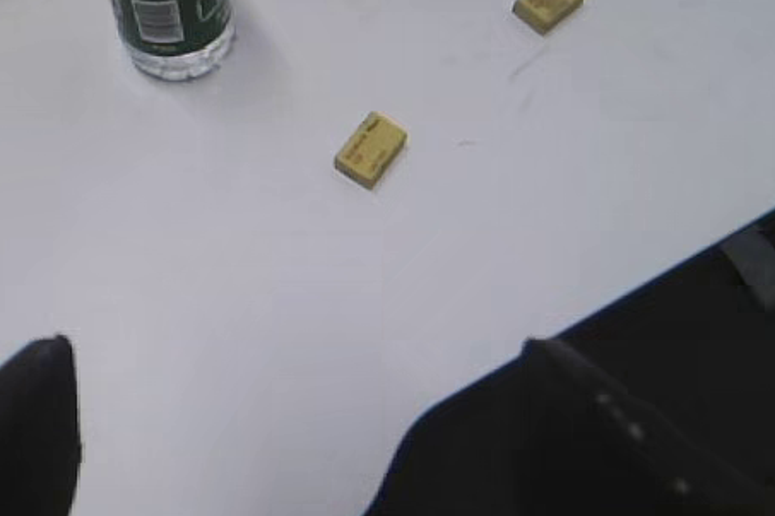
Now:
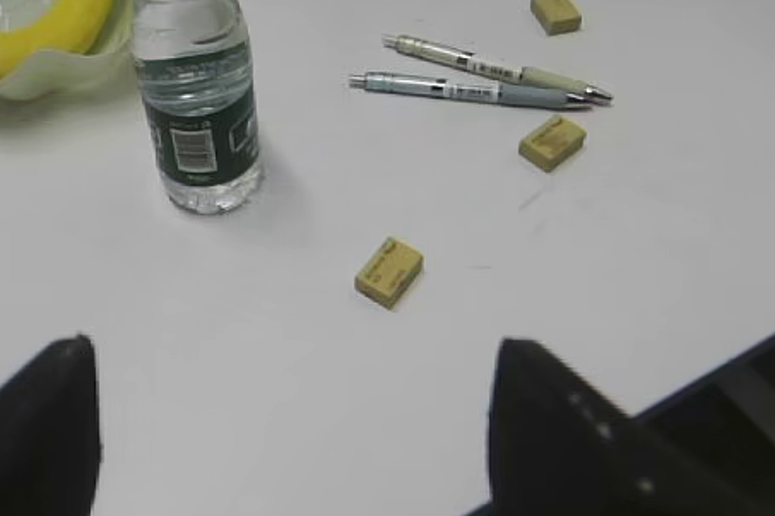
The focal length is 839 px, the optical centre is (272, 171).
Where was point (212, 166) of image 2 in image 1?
[179, 36]
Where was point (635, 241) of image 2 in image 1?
[629, 116]
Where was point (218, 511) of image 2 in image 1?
[193, 404]
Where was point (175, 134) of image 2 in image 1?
[136, 3]
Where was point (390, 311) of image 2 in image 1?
[370, 192]
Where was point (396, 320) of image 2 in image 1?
[375, 202]
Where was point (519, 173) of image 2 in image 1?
[511, 36]
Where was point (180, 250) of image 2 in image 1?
[146, 124]
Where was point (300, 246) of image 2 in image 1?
[275, 121]
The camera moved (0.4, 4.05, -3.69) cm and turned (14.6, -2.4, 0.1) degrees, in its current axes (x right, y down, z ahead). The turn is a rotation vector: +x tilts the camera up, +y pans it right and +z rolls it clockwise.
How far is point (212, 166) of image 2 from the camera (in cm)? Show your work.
In image 1: (179, 36)
Lens distortion: small
Corrected for the turn = (179, 36) rotated by (-14.6, 2.4, -0.1) degrees = (215, 251)
Parallax in y = 251 - 166 = 85 px
Pixels from centre = 251 - 171 = 80 px
Depth = (focal length * move down - pixels from centre * move ahead) / parallax = (839 * 4.05 - 80 * (-3.69)) / 85 = (3397.95 - (-295.2)) / 85 = 3693.15 / 85 = 43.4 cm
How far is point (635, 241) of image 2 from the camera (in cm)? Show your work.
In image 1: (629, 116)
Lens distortion: small
Corrected for the turn = (629, 116) rotated by (-14.6, 2.4, -0.1) degrees = (678, 332)
Parallax in y = 332 - 241 = 91 px
Pixels from centre = 332 - 171 = 161 px
Depth = (focal length * move down - pixels from centre * move ahead) / parallax = (839 * 4.05 - 161 * (-3.69)) / 91 = (3397.95 - (-594.09)) / 91 = 3992.04 / 91 = 43.9 cm
